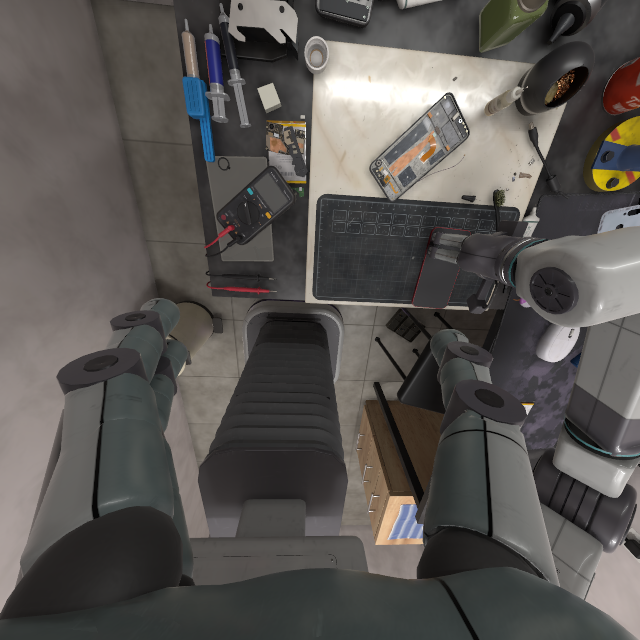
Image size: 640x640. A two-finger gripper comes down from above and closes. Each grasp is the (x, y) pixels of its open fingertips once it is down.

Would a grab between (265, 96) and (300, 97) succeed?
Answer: No

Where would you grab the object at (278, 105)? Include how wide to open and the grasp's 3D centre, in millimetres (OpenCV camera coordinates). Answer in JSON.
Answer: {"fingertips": [[256, 104], [285, 90]], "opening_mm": 49, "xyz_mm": [-75, -338, 360]}

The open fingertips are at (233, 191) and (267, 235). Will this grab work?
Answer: Yes

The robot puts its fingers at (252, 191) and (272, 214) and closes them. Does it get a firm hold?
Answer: No

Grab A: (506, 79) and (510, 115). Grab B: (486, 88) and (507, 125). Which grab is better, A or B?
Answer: A

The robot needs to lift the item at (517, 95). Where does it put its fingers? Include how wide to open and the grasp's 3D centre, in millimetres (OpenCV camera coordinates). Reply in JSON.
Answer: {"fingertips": [[498, 115], [516, 80]], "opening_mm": 40, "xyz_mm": [266, -315, 336]}

